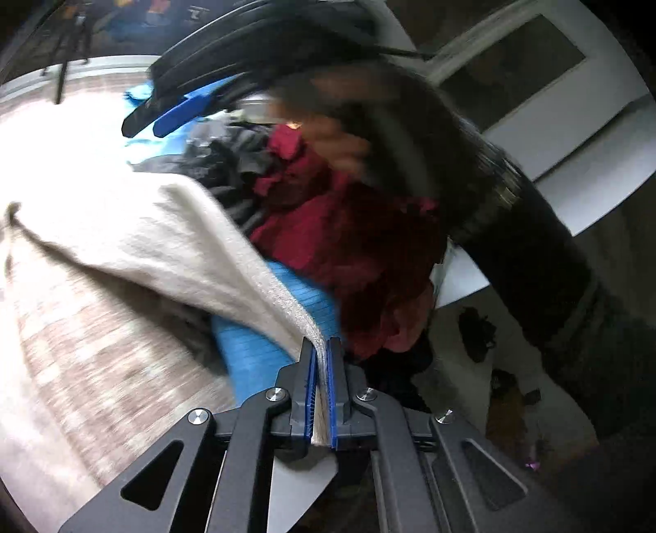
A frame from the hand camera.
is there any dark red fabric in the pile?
yes, there is
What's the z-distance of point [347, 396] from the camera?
The camera is 75 mm from point [347, 396].
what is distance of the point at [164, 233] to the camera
Depth: 128 mm.
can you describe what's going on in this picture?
a black gripper is holding the edge of a cream cloth next to a pile of red, blue and dark fabrics, while someone's arm and another black tool with a blue part reach over the pile.
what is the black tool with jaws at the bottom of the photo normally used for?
it's used for gripping and picking things up.
